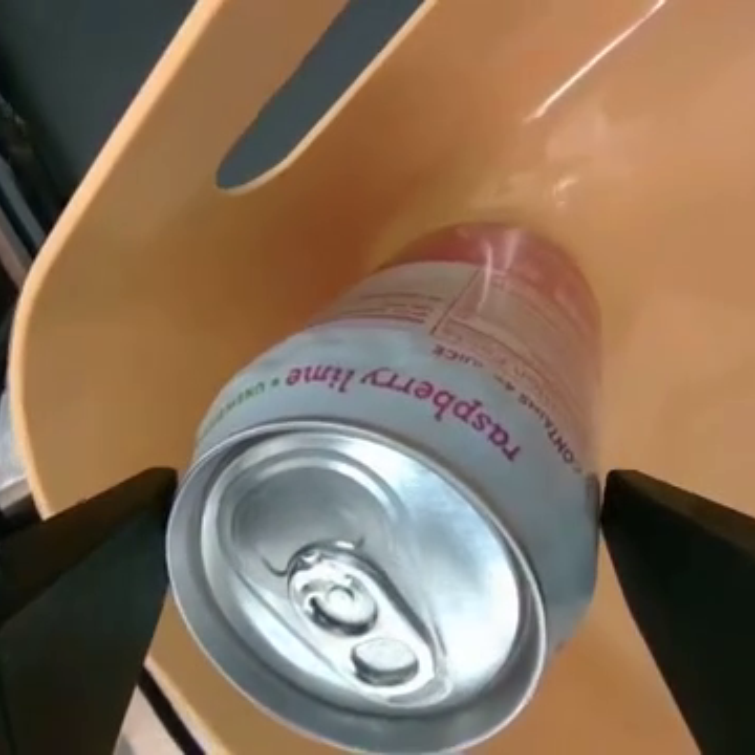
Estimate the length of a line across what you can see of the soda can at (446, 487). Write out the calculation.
True size ≈ 6.0 cm
Edges: (184, 484), (597, 489)
Apparent size = √((597 - 184)² + (489 - 484)²) = 413 px
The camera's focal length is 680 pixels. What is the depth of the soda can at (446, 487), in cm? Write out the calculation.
Depth = focal length × true size / apparent size = 680 × 6.0 / 413 = 9.9 cm
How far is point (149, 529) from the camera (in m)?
0.094
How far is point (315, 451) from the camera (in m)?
0.089
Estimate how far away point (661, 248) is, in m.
0.179
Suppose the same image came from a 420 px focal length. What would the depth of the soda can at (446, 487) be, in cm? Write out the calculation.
Depth = focal length × true size / apparent size = 420 × 6.0 / 413 = 6.1 cm
